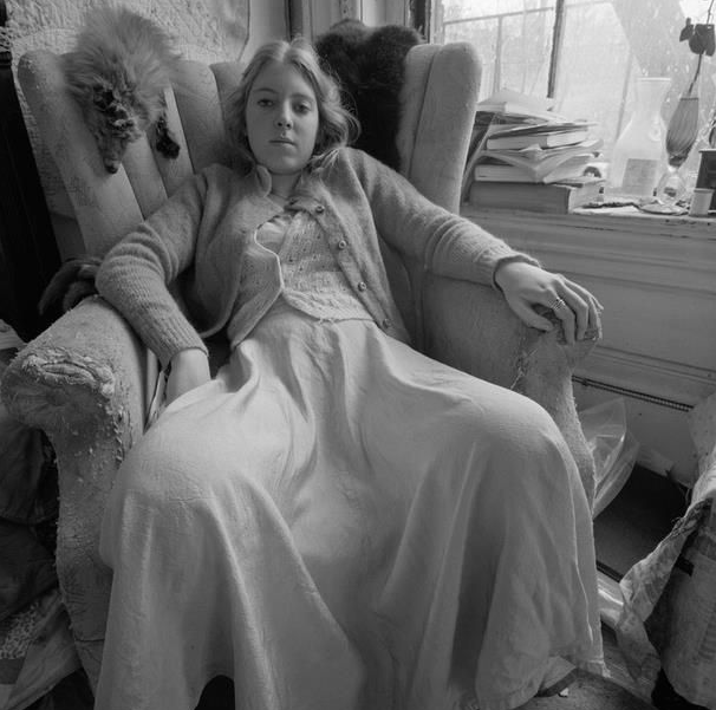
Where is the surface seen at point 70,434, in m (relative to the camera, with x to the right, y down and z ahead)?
(-0.41, 0.11, 0.80)

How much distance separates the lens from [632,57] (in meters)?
1.65

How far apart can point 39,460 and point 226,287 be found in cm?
49

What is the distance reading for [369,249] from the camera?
1208mm

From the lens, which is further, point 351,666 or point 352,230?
point 352,230

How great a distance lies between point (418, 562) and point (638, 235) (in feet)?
3.64

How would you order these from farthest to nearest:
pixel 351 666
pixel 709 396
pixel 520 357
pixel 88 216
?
pixel 709 396, pixel 88 216, pixel 520 357, pixel 351 666

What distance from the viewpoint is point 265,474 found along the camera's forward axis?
789 mm

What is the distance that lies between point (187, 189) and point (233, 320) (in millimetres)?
332

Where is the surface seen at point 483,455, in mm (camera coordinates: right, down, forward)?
(175, 140, 782)

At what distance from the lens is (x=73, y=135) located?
114 centimetres

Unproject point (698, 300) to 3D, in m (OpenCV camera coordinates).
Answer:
(0.89, -0.14, 1.47)

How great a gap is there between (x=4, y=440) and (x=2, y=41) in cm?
84

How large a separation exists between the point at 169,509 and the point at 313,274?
59 centimetres

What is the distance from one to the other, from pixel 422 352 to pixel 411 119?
0.59 m

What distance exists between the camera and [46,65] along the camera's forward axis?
3.67 feet

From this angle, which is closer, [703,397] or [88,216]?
[88,216]

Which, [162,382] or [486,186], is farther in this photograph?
[486,186]

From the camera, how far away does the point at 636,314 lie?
1.59 meters

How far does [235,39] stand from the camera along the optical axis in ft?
5.80

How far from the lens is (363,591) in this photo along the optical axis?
0.80 metres

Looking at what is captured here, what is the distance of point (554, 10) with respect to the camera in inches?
67.8

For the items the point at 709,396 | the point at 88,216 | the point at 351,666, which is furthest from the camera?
the point at 709,396
